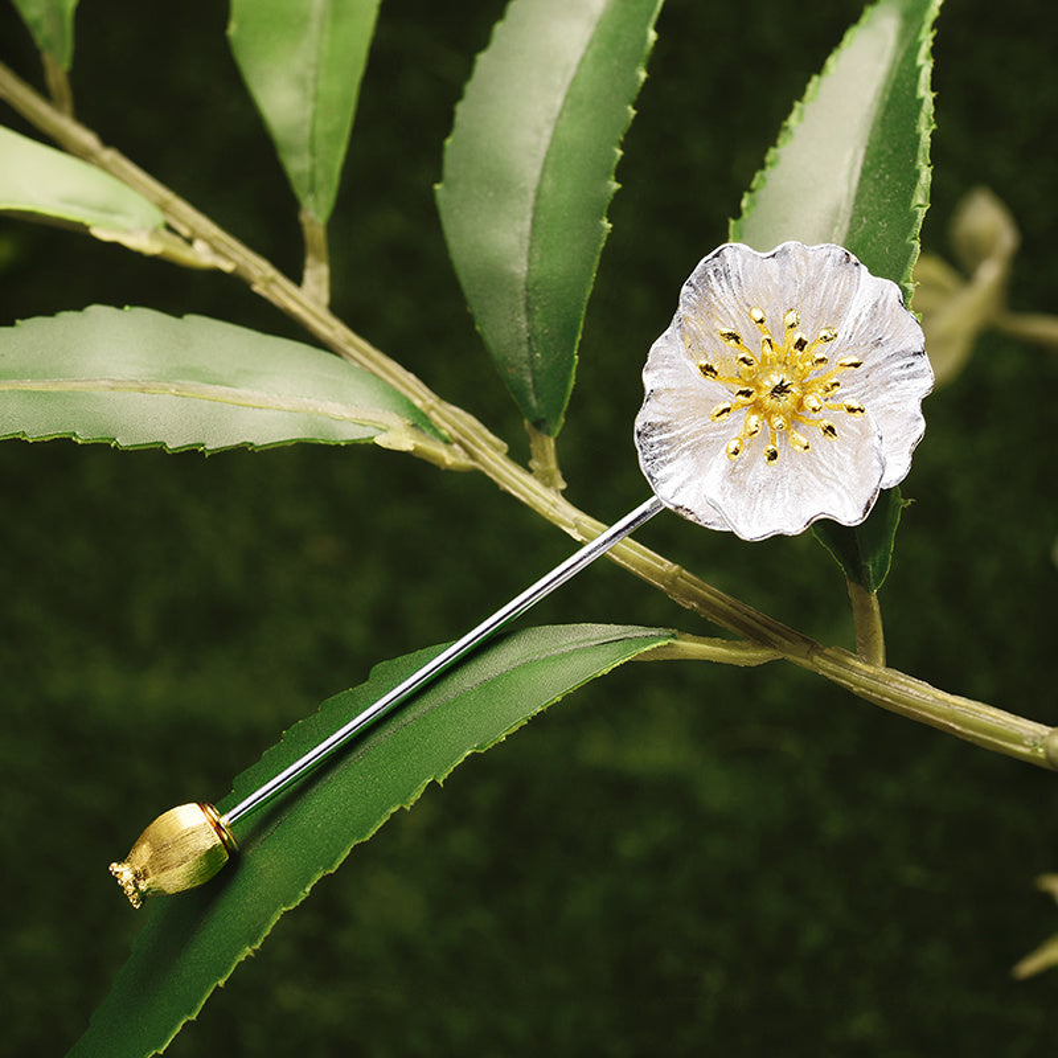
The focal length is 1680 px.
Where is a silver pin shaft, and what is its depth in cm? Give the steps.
Pixel: (448, 655)
Edge pixels: (222, 821), (659, 500)
Apparent span = √((659 - 222)² + (821 - 500)²) = 542 px
True span ≈ 3.9 cm
Depth = focal length · true span / apparent span = 1680 · 3.9 / 542 = 12.1 cm
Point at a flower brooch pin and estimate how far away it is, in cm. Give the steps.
Pixel: (712, 454)
Edge pixels: (130, 897), (897, 302)
Apparent span = √((897 - 130)² + (897 - 302)²) = 971 px
True span ≈ 6.8 cm
Depth = focal length · true span / apparent span = 1680 · 6.8 / 971 = 11.8 cm
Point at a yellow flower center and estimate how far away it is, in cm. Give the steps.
Pixel: (782, 386)
Edge pixels: (710, 418), (856, 356)
Apparent span = √((856 - 710)² + (418 - 356)²) = 159 px
True span ≈ 1.1 cm
Depth = focal length · true span / apparent span = 1680 · 1.1 / 159 = 11.6 cm
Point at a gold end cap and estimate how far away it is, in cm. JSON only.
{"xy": [175, 853], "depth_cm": 11.8}
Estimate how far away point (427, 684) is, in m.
0.124
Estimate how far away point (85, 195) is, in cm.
13.2
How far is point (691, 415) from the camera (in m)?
0.119
